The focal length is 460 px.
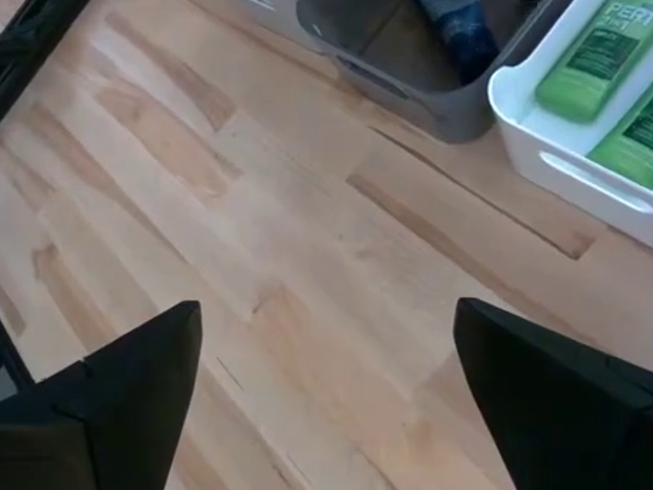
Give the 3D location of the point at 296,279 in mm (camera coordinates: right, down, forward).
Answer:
(-23, 25, 348)

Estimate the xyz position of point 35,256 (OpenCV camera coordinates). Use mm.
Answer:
(-297, 12, 454)

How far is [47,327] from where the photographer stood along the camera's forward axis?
424 millimetres

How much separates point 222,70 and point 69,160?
0.633 feet

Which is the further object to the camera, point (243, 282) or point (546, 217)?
point (243, 282)

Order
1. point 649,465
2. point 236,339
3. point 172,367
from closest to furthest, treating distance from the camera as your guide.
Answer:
point 649,465
point 172,367
point 236,339

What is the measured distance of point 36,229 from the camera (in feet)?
1.52

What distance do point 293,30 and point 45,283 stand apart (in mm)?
333

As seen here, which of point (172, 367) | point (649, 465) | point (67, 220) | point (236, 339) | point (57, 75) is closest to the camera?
point (649, 465)

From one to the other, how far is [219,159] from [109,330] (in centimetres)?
17.9

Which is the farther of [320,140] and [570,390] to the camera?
[320,140]

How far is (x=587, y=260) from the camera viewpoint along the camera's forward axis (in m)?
0.29

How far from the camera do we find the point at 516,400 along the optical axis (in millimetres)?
92

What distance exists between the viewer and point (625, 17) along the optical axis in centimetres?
28.1

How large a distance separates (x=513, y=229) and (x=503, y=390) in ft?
0.75

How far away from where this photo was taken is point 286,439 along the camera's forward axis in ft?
1.05

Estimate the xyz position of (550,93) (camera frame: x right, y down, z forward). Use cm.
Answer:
(13.5, -9.2, 29.2)

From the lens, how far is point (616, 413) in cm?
6.9

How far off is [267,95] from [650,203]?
0.944 feet

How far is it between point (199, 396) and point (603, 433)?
1.066 ft

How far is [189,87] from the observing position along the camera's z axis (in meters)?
0.43

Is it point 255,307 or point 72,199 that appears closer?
point 255,307

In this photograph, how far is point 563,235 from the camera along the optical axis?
0.29 meters
